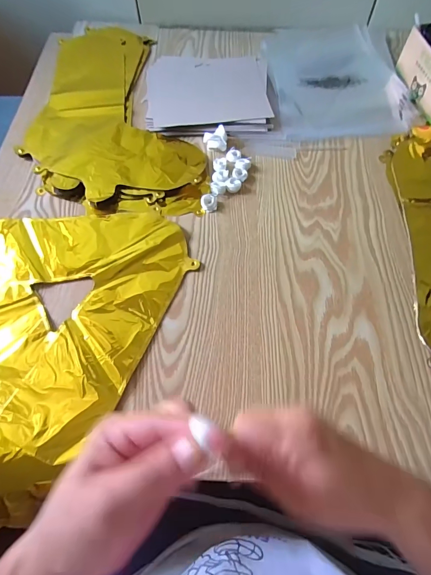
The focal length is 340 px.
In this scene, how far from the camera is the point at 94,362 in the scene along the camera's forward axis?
0.367 meters

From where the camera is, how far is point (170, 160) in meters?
0.514

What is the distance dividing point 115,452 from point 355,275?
1.126 ft

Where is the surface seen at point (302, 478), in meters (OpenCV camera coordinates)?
(0.054, 0.119, 0.210)

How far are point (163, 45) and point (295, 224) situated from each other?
0.499 m

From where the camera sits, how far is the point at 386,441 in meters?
0.330

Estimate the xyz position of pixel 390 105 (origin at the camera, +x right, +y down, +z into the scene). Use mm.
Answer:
(298, -310, 571)

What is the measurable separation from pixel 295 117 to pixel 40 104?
1.431 ft

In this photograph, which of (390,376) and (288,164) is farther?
(288,164)

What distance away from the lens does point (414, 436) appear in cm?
33.0

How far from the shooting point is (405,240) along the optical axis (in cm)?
44.2

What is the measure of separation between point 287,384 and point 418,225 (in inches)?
11.29

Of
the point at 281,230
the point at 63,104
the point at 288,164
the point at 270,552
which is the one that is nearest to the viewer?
the point at 270,552

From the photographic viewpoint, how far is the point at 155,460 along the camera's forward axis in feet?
0.598

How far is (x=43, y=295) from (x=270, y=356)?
0.281 m

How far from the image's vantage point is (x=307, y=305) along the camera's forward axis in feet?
1.317

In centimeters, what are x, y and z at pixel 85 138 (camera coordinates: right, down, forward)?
(-20.6, -23.6, 52.9)

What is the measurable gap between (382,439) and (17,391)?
0.375 m

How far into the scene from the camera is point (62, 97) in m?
0.584

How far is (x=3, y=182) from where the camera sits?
502mm

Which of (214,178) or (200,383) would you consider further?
(214,178)

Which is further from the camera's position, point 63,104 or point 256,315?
point 63,104

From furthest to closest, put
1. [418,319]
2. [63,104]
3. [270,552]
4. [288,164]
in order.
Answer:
[63,104] > [288,164] > [418,319] > [270,552]
